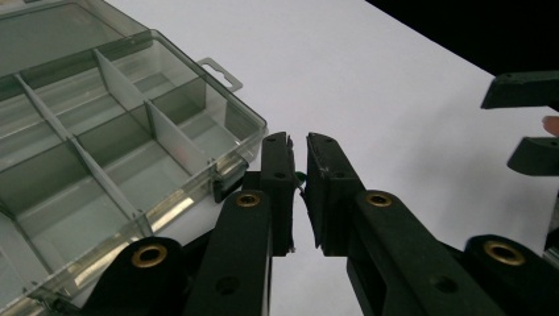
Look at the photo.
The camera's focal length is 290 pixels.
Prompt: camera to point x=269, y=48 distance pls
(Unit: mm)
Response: 314 mm.

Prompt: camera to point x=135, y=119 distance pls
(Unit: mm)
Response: 186 mm.

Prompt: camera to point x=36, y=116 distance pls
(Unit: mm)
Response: 206 mm.

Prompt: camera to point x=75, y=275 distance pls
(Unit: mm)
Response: 133 mm.

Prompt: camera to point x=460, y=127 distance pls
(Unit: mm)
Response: 306 mm.

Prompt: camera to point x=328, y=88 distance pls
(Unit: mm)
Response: 296 mm.

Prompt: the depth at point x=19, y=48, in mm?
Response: 234 mm.

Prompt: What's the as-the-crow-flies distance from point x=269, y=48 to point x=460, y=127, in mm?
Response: 224 mm.

